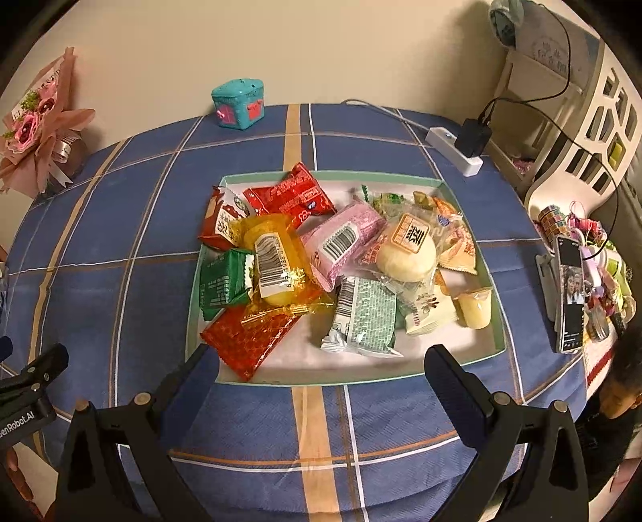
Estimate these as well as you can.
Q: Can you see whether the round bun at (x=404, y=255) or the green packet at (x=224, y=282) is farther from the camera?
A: the round bun
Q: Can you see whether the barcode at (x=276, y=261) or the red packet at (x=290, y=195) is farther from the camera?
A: the red packet
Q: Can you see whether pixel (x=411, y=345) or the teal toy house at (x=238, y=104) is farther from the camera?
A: the teal toy house at (x=238, y=104)
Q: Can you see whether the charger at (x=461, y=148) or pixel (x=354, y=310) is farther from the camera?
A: the charger at (x=461, y=148)
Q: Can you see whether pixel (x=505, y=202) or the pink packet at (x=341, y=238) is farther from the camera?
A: pixel (x=505, y=202)
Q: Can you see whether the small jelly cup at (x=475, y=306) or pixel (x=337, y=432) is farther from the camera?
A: the small jelly cup at (x=475, y=306)
